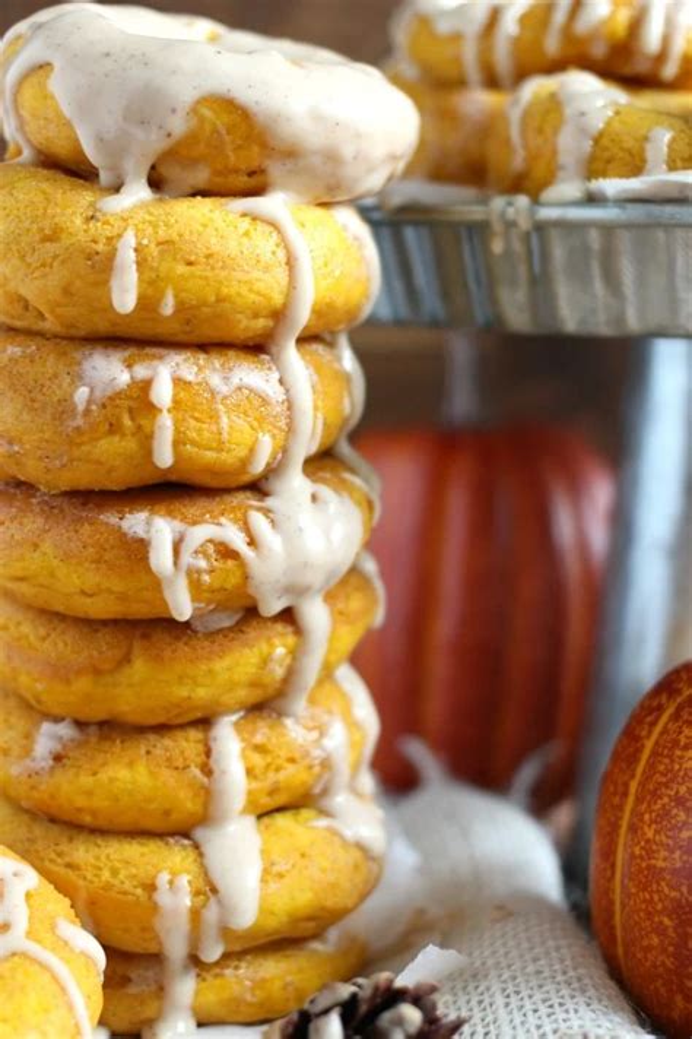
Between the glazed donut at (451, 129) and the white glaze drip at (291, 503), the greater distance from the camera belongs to the glazed donut.
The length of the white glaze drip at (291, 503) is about 10.0 centimeters.
